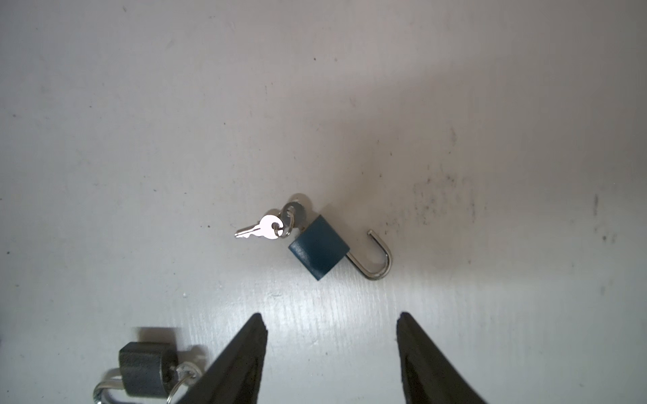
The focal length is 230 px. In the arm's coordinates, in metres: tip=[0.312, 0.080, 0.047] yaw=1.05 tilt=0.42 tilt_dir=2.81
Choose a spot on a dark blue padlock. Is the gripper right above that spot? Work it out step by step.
Dark blue padlock: pixel (320, 248)
Going straight down, the gripper lands at: (334, 284)
Gap right in the picture: about -0.008 m
Gap up in the picture: about 0.022 m
Picture right, in the arm's axes = (cos(yaw), sin(yaw)) = (cos(1.05), sin(1.05)) = (0.498, 0.867)
Picture up, in the arm's axes = (-sin(yaw), cos(yaw)) = (-0.867, 0.498)
Move = gap right * picture right + gap up * picture up = -0.008 * (0.498, 0.867) + 0.022 * (-0.867, 0.498) = (-0.023, 0.004) m
Goal = tip + move = (0.312, 0.080) + (-0.023, 0.004) = (0.289, 0.084) m
Distance to move = sqrt((-0.023)^2 + 0.004^2) = 0.023 m
Lined up (within 0.02 m)? 0.023 >= 0.02, so no
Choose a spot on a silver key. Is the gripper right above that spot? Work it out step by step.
Silver key: pixel (264, 229)
Going straight down, the gripper lands at: (334, 284)
Gap right in the picture: about -0.042 m
Gap up in the picture: about 0.030 m
Picture right, in the arm's axes = (cos(yaw), sin(yaw)) = (cos(1.05), sin(1.05)) = (0.498, 0.867)
Picture up, in the arm's axes = (-sin(yaw), cos(yaw)) = (-0.867, 0.498)
Move = gap right * picture right + gap up * picture up = -0.042 * (0.498, 0.867) + 0.030 * (-0.867, 0.498) = (-0.047, -0.021) m
Goal = tip + move = (0.312, 0.080) + (-0.047, -0.021) = (0.265, 0.059) m
Distance to move = sqrt((-0.047)^2 + (-0.021)^2) = 0.051 m
Lined up (within 0.02 m)? 0.051 >= 0.02, so no
